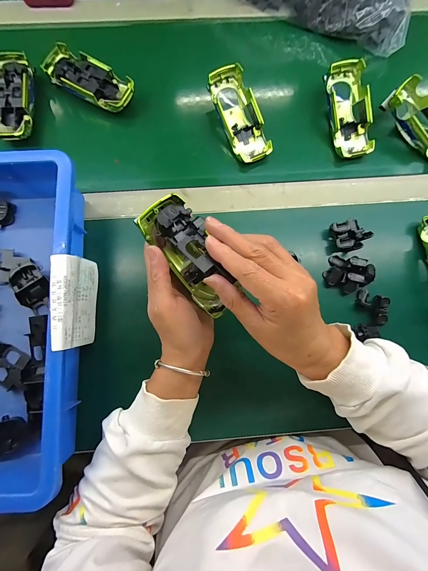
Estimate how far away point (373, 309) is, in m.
0.335
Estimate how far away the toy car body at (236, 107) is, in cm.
38.9
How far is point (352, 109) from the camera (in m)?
0.377
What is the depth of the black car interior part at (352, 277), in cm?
35.1
